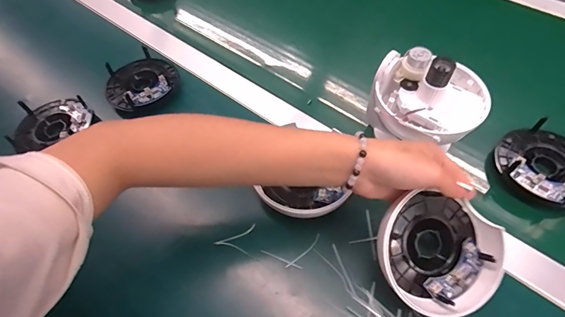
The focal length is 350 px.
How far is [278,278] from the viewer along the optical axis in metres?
0.354

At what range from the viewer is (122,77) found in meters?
0.515

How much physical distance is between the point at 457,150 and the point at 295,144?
83.7 cm

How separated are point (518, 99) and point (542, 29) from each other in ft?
0.548

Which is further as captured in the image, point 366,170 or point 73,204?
point 366,170

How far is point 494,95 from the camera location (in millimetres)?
933

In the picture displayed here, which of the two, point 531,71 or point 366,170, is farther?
point 531,71

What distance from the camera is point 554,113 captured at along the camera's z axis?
83.7 centimetres

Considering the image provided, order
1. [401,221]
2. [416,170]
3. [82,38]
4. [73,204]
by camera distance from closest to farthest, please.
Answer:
1. [73,204]
2. [416,170]
3. [401,221]
4. [82,38]

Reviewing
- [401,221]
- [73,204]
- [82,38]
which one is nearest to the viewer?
[73,204]

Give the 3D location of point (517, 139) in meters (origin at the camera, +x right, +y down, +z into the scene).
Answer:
(0.279, -0.022, 0.430)

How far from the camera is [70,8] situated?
644mm

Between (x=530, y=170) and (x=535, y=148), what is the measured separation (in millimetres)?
44

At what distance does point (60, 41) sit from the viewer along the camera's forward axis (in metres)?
0.719

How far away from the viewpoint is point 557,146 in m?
0.417

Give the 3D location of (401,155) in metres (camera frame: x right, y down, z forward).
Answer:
(0.092, -0.002, 0.276)

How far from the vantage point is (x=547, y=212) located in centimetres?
40.2

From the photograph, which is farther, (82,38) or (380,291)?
(82,38)

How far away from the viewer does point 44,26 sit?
66.2 centimetres

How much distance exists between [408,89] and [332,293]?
23.9cm

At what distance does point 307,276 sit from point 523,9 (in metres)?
0.822

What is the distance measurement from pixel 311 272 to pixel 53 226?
9.24 inches

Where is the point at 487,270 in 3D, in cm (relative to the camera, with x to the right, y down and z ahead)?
(18.9, 10.4, 32.9)
